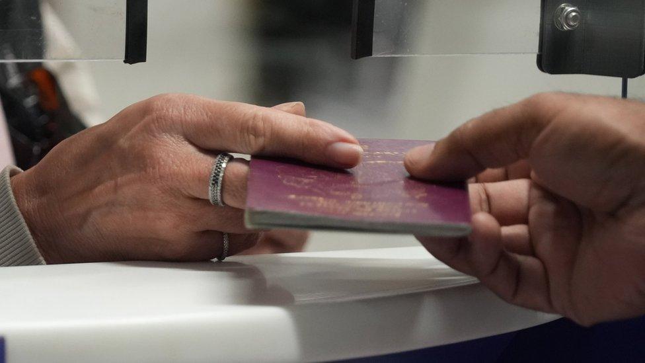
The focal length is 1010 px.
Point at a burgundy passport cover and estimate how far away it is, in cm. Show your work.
Pixel: (357, 195)
Edges: (250, 191), (468, 201)
Size in the image = √((468 - 250)² + (201 - 191)²) = 218 px
Real size ≈ 8.7 cm
Depth = focal length · real size / size in the image = 1010 · 8.7 / 218 = 40.3 cm
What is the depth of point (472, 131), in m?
0.430
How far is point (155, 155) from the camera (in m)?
0.510
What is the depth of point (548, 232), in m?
0.456
